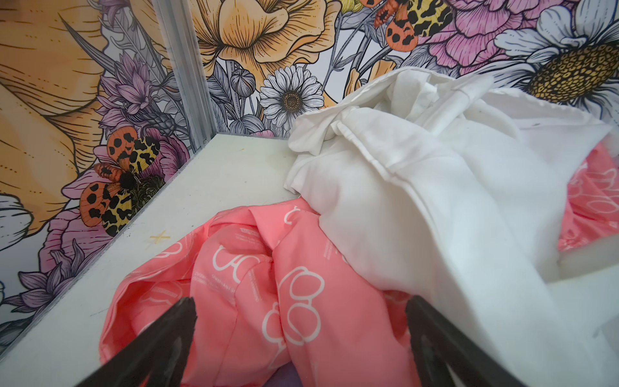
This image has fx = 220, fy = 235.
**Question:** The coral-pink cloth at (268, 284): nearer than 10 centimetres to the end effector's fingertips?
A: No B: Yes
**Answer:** B: Yes

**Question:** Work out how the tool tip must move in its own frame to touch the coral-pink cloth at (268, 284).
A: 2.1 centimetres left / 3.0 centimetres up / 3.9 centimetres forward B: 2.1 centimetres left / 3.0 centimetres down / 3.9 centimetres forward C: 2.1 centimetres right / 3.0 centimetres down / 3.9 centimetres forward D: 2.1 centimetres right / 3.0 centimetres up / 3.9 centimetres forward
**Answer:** B: 2.1 centimetres left / 3.0 centimetres down / 3.9 centimetres forward

